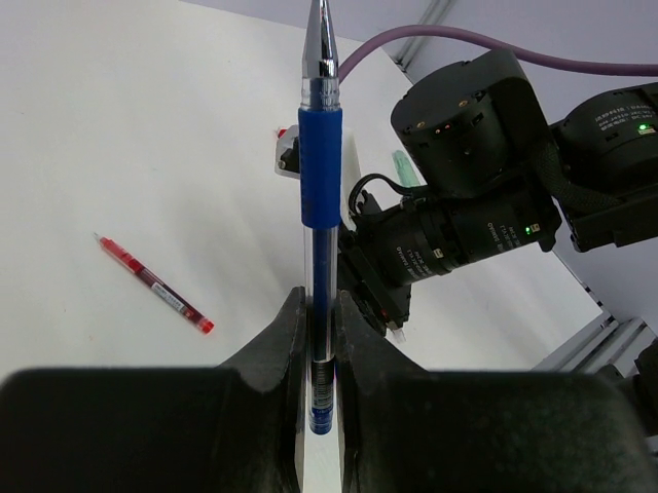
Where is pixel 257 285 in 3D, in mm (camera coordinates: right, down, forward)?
(-67, 32, 369)

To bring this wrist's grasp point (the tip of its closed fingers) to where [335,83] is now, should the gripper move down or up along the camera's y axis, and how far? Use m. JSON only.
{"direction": "up", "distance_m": 0.055}

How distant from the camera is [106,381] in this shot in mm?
34

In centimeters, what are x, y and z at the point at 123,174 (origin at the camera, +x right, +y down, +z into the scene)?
(-19.4, -7.2, 37.4)

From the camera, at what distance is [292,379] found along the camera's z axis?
0.077 m

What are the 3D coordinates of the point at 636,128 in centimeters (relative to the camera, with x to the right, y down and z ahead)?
(15.7, -6.2, 20.2)

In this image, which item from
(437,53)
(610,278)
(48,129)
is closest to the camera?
(48,129)

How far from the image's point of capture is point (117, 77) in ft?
1.469

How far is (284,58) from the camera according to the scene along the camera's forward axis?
0.657m

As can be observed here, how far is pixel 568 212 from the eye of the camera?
216 mm

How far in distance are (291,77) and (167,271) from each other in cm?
42.1

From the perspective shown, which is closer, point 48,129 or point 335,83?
point 335,83

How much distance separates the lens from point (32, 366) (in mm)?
254

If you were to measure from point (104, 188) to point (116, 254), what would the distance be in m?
0.075

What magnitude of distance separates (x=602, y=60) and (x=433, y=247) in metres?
0.658

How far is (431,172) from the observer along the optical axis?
0.221 metres

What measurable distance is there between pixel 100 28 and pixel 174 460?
23.76 inches

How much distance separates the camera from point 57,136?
36.4 centimetres

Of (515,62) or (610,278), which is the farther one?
(610,278)

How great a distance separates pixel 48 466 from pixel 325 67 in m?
0.079

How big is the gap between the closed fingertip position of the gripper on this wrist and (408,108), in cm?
12.3

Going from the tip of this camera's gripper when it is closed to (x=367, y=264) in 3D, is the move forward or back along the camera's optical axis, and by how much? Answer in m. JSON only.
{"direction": "forward", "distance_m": 0.123}

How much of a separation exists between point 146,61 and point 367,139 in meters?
0.320

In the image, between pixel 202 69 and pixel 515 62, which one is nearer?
pixel 515 62

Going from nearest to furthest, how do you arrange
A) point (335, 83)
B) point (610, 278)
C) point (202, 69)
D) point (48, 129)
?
point (335, 83)
point (48, 129)
point (202, 69)
point (610, 278)

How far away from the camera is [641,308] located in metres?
0.696

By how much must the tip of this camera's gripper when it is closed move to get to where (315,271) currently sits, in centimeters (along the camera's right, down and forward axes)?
(-0.2, -1.3, -3.9)
